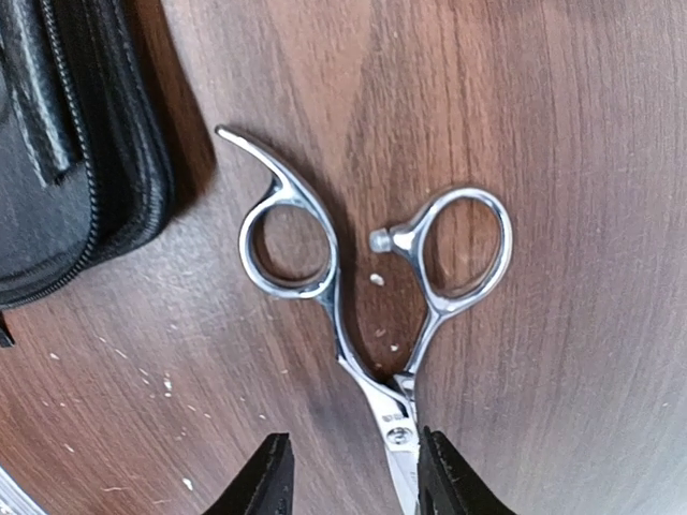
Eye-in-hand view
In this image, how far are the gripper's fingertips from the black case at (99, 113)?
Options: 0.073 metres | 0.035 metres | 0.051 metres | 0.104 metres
0.104 metres

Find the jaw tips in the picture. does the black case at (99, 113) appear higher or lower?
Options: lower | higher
higher

